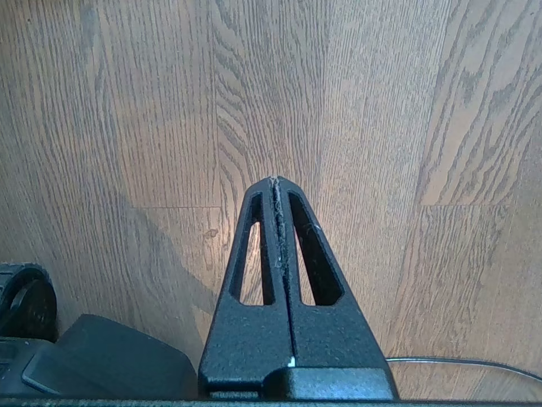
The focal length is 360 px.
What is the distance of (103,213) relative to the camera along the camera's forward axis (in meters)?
0.467

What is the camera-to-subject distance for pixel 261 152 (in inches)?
17.35

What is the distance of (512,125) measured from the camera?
1.448ft

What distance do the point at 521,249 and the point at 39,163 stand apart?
2.108 ft

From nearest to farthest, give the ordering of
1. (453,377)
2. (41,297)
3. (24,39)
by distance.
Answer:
(24,39) → (41,297) → (453,377)

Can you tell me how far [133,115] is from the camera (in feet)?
1.370

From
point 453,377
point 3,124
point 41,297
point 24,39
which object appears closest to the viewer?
point 24,39

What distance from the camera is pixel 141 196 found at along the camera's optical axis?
0.460 m

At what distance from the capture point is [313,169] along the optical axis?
451 mm

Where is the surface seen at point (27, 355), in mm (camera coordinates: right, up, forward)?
(-228, -143, 321)

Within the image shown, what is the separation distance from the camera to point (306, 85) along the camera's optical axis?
411 mm

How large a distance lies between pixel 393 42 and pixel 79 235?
0.456 m

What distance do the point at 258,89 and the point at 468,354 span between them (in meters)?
0.511

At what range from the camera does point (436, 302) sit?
0.536 m

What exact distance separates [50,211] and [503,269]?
24.53 inches

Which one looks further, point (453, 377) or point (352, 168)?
point (453, 377)

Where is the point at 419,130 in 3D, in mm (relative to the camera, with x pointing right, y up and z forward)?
(171, 85, 436)

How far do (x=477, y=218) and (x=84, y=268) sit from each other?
21.15 inches

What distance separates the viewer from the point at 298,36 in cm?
39.1

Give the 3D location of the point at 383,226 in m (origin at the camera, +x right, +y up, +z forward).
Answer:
(0.145, -0.030, 0.484)

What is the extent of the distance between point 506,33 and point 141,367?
56.5cm
